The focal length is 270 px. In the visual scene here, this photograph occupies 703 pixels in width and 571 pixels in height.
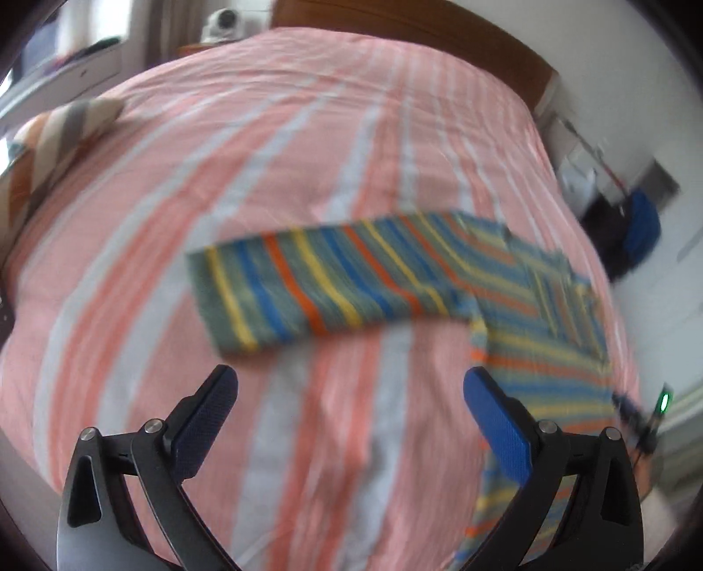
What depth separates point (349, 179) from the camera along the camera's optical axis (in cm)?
31.7

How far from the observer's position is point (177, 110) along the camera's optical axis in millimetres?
321

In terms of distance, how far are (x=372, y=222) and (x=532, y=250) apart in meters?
0.316

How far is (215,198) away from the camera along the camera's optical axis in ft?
0.796

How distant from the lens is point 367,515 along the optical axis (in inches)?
5.54

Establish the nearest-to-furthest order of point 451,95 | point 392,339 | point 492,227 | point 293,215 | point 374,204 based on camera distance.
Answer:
point 392,339
point 293,215
point 374,204
point 492,227
point 451,95

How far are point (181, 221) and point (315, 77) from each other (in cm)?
60.3

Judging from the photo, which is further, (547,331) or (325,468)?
(547,331)

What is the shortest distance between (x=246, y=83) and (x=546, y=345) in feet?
2.413

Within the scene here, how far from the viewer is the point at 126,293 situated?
165 millimetres

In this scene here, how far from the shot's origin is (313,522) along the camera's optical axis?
0.130 metres

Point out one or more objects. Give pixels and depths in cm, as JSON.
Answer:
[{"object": "sweater sleeve", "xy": [317, 286], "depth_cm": 22.4}]

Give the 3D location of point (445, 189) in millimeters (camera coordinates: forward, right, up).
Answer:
(390, 153, 161)

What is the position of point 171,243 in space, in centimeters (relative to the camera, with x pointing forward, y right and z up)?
(20.2, -15.8, 4.2)

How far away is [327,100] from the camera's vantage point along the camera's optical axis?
467 millimetres

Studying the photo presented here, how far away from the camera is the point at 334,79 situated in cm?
57.8

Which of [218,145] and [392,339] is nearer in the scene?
[392,339]

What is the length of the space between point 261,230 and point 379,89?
2.259 ft
